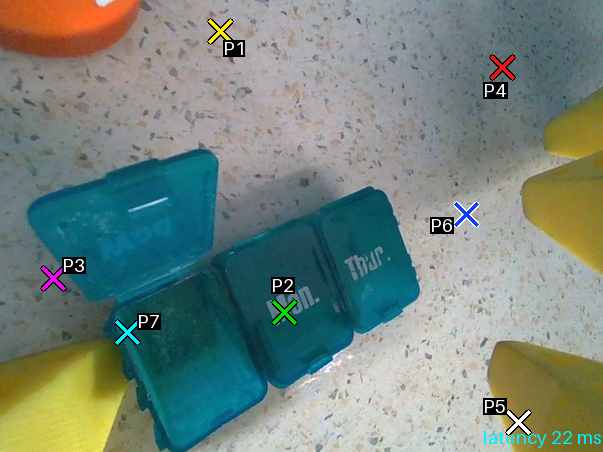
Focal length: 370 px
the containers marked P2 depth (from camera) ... 0.099 m
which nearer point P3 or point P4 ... point P3
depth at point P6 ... 0.166 m
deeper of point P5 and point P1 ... point P1
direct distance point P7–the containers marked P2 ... 0.038 m
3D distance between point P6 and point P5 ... 0.101 m
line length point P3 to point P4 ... 0.215 m
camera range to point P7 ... 0.081 m
